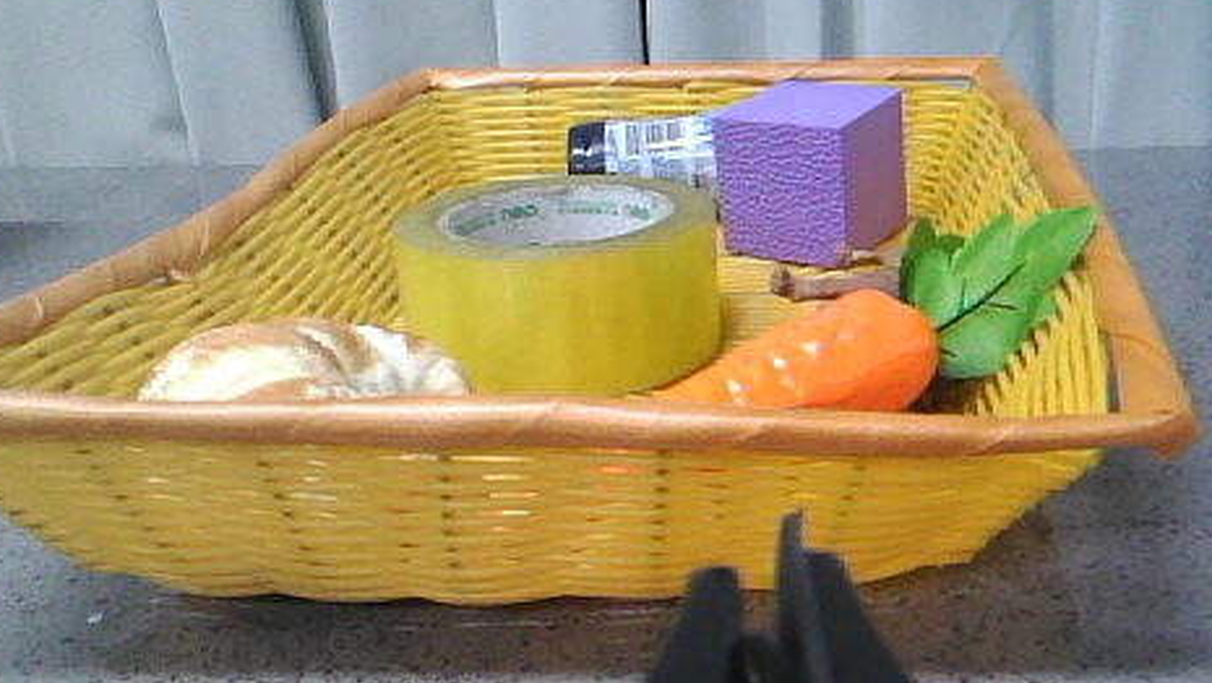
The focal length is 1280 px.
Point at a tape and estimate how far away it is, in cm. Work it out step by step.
Pixel: (564, 285)
Edge pixels: (400, 284), (715, 284)
Size in pixels = 715 - 400 = 315 px
Actual size: about 10.3 cm
Distance from the camera = focal length * actual size / size in pixels = 1280 * 10.3 / 315 = 41.9 cm
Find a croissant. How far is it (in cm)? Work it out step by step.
Pixel: (311, 358)
Edge pixels: (162, 359), (454, 359)
Size in pixels = 454 - 162 = 292 px
Actual size: about 8.1 cm
Distance from the camera = focal length * actual size / size in pixels = 1280 * 8.1 / 292 = 35.5 cm
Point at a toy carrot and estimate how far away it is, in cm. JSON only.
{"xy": [965, 301], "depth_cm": 37.0}
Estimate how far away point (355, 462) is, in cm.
26.4
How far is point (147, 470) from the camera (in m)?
0.270
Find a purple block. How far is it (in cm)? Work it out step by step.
Pixel: (814, 188)
Edge pixels: (718, 173), (905, 173)
Size in pixels = 905 - 718 = 187 px
Actual size: about 8.0 cm
Distance from the camera = focal length * actual size / size in pixels = 1280 * 8.0 / 187 = 54.8 cm
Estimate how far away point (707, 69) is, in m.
0.608
